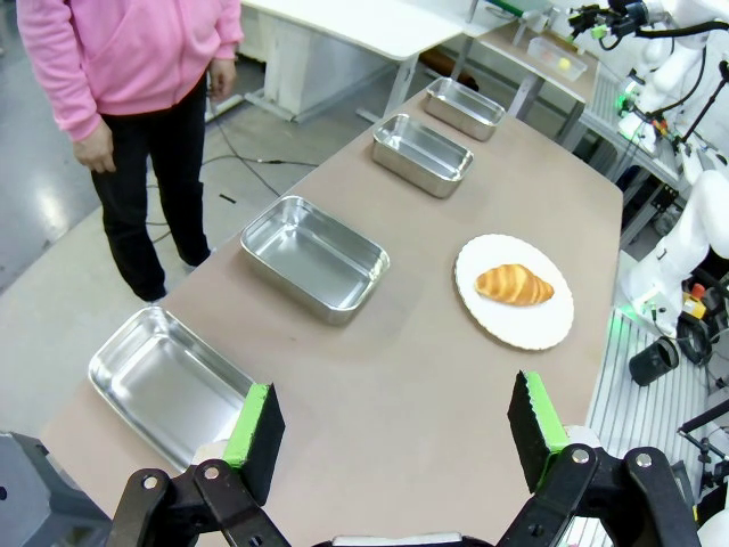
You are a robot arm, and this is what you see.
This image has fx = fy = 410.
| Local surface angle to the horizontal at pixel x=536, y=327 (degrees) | 6 |
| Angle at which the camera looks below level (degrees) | 52 |
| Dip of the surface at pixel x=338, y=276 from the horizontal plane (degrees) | 1 |
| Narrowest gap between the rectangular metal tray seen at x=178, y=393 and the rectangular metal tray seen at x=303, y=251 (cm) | 12 |
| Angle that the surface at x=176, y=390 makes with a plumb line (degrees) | 89 |
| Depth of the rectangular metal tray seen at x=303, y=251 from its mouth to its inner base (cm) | 5 |
